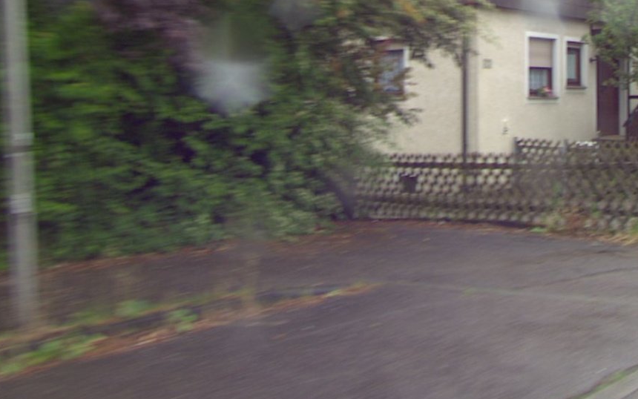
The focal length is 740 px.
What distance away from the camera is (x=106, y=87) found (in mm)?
5686

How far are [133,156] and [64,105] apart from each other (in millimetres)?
985

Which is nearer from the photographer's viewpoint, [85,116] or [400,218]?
[85,116]

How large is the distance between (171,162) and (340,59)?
2.22 meters

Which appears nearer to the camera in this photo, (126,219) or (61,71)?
(61,71)

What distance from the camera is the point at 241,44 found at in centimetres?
704

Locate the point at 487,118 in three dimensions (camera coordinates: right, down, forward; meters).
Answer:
(3.13, -1.44, 13.37)

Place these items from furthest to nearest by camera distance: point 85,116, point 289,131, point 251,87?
point 289,131, point 251,87, point 85,116

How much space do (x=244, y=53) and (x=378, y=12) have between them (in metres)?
1.64

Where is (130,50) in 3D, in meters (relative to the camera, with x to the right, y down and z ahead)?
(-1.41, -1.10, 5.76)

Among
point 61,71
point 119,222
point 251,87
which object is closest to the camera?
point 61,71

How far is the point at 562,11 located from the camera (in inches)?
563

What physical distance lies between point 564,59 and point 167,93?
33.8 ft

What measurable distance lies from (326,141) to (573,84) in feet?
28.6

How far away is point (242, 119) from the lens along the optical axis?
7293mm

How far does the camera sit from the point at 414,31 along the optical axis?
885 centimetres

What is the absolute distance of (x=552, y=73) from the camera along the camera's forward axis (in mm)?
14803

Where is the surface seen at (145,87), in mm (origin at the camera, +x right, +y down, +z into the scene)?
(-1465, -933, 6480)

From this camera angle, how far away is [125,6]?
5753mm

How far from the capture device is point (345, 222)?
10.2 metres

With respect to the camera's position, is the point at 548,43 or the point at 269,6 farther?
the point at 548,43

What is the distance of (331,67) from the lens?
8.25m

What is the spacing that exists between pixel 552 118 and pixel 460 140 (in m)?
2.46
